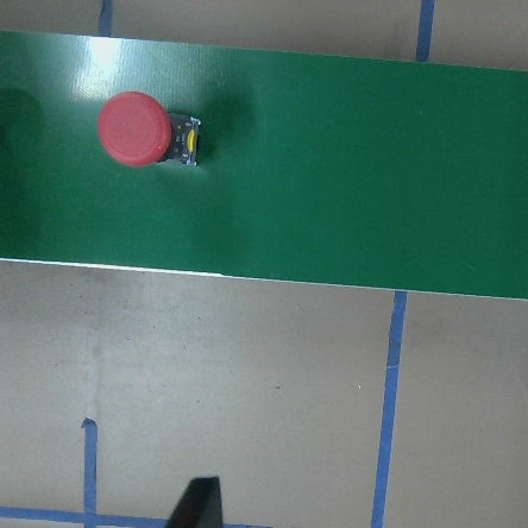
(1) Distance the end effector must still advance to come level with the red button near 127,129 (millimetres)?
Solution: 157 millimetres ahead.
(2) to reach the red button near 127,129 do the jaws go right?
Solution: no
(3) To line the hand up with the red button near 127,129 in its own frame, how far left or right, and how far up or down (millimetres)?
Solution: It's 134 millimetres to the left and 129 millimetres up.
